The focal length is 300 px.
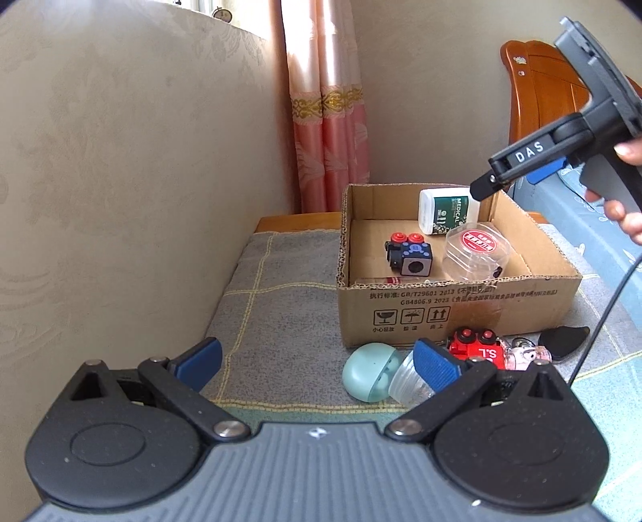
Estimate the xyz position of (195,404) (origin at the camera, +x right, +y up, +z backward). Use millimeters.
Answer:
(-32, -35, -68)

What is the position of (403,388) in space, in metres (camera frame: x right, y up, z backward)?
(0.064, -0.089, -0.207)

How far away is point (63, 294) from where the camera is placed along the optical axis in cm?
13.4

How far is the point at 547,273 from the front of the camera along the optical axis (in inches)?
11.05

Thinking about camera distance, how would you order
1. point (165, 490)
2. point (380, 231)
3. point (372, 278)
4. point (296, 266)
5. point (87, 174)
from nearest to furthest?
1. point (165, 490)
2. point (87, 174)
3. point (372, 278)
4. point (296, 266)
5. point (380, 231)

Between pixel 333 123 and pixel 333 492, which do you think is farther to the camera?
pixel 333 123

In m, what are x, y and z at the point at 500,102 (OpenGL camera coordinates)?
(0.879, 0.799, -1.068)

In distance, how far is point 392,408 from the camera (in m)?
0.229

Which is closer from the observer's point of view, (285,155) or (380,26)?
(285,155)

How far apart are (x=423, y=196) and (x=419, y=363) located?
1.066ft

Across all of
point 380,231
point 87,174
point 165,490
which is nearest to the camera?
point 165,490

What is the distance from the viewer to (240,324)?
1.062 ft

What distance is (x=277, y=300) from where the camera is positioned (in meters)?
0.349

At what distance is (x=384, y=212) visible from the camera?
461mm

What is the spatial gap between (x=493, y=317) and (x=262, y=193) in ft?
1.454

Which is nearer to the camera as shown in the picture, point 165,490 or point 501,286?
point 165,490

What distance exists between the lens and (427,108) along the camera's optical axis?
3.823ft

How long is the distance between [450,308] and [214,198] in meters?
0.296

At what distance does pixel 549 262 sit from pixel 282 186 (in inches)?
22.78

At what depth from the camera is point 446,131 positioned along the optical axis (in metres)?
1.214

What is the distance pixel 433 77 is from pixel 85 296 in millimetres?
1444

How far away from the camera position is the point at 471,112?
1.133 metres

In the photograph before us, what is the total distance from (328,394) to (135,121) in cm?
28.6
